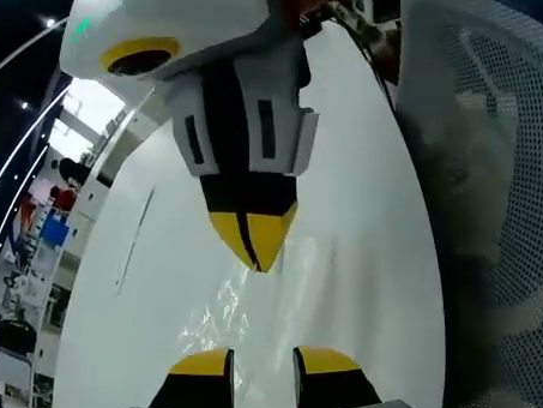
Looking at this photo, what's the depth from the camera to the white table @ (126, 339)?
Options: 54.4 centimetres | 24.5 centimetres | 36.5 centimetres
36.5 centimetres
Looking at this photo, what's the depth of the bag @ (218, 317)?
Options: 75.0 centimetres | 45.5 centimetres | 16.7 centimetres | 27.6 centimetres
27.6 centimetres
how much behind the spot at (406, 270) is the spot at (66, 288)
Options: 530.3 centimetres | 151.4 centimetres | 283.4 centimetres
283.4 centimetres
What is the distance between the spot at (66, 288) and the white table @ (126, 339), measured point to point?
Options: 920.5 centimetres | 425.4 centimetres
425.4 centimetres
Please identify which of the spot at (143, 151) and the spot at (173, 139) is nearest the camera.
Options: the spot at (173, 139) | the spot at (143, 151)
the spot at (173, 139)
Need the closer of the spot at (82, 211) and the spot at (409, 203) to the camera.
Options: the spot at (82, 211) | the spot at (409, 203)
the spot at (409, 203)
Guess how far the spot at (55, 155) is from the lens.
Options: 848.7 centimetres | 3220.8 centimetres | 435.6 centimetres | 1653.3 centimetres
435.6 centimetres
